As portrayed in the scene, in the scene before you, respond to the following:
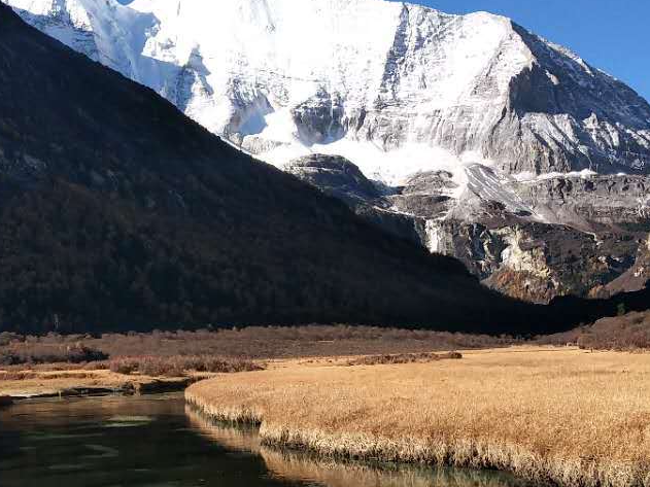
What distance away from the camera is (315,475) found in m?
35.1

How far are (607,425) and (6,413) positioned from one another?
155ft

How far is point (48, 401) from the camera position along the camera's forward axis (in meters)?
76.4

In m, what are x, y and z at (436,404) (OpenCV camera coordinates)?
(5.26, 7.66, 42.85)

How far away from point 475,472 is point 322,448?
8.76 meters

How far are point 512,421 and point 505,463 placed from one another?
8.88 ft

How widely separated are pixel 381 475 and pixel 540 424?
6.31 metres

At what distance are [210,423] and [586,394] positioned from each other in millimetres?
23762

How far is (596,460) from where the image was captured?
28.8m

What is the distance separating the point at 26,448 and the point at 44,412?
21.8 m

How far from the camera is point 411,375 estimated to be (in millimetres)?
69164

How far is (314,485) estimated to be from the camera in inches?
1292

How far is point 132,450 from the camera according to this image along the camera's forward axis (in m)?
43.8

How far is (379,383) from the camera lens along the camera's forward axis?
6019 centimetres

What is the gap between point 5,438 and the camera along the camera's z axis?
1932 inches

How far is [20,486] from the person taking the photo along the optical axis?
3339cm

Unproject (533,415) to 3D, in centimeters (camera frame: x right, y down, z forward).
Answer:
(821, 684, 3577)

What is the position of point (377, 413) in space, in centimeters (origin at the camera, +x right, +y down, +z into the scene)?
(246, 801, 4237)
